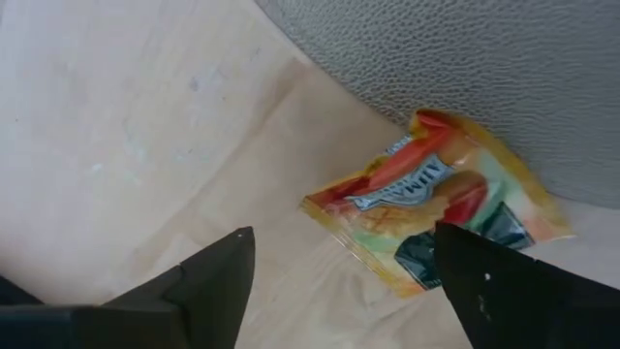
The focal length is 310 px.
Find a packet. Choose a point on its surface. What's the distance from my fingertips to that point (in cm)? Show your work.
Where the fingertips would meet: pixel (341, 232), depth ≈ 11.0 cm
Packet: pixel (447, 177), depth ≈ 10.1 cm
Forward = object depth - fingertip depth = 10.1 - 11.0 = -0.9 cm
Right of the fingertips ≈ 3.3 cm
Down from the fingertips ≈ -1.9 cm
Total distance = sqrt(forward^2 + right^2 + down^2) = sqrt((-0.9)^2 + 3.3^2 + (-1.9)^2) = 3.9 cm
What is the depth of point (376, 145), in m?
0.108
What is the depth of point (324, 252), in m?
0.138
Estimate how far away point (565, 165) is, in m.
0.099
